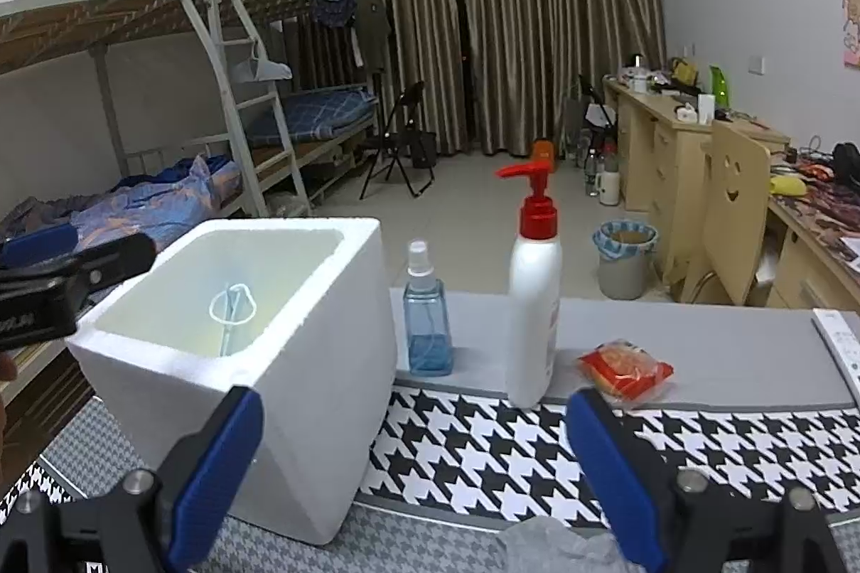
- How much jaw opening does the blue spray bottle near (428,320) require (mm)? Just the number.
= 37
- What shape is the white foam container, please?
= Box-shaped, with an open top
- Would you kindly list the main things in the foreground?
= There is a white foam box, a blue spray bottle, a white pump bottle with a red top, a red snack packet and some crumpled greyish material.
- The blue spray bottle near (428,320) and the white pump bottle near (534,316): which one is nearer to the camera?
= white pump bottle
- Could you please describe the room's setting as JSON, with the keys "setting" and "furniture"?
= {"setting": "dormitory-style room", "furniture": ["bunk beds", "desks", "chairs", "table"]}
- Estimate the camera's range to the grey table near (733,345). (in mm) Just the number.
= 362
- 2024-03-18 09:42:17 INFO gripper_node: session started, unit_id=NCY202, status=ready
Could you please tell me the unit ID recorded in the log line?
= The unit ID is NCY202
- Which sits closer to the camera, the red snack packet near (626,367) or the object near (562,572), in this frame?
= object near (562,572)
